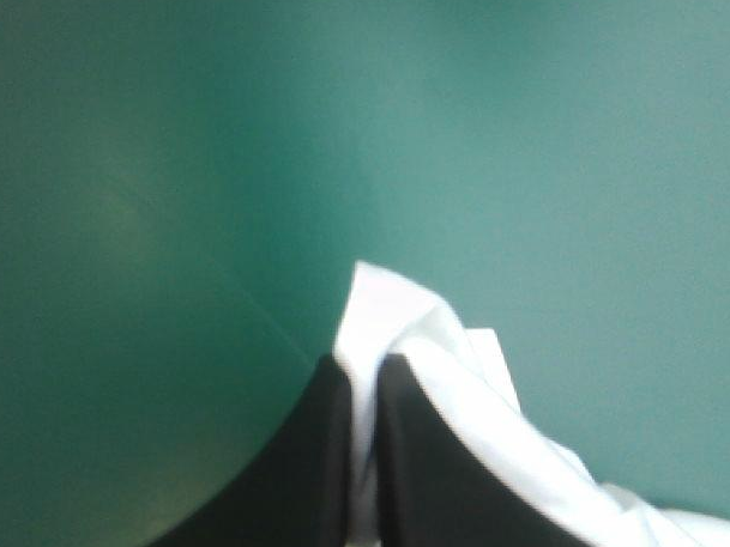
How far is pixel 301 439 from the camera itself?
85mm

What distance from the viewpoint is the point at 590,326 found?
0.200 m

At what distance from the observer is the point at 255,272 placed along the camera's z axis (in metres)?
0.218

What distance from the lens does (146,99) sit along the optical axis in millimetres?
240

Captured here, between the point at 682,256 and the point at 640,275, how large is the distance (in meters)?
0.015

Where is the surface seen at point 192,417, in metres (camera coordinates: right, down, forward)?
(-0.059, 0.049, 0.208)

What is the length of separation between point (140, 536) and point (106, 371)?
0.186 ft

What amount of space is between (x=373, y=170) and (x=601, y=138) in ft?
0.270

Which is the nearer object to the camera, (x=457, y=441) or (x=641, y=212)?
(x=457, y=441)

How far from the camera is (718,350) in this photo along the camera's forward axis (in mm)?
193

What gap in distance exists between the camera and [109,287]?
22.4 centimetres

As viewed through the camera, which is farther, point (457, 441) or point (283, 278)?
point (283, 278)

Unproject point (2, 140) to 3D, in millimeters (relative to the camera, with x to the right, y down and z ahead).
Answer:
(-150, -55, 245)

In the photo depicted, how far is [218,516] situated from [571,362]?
0.155 m

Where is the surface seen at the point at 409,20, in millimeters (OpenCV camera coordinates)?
(18, -101, 232)

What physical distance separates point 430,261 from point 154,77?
0.139m

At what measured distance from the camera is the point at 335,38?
0.235m

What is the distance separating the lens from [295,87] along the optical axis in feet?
0.761

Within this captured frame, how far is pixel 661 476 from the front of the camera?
0.616 ft

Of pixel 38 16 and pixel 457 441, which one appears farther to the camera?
pixel 38 16

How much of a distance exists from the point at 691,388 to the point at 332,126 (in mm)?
153
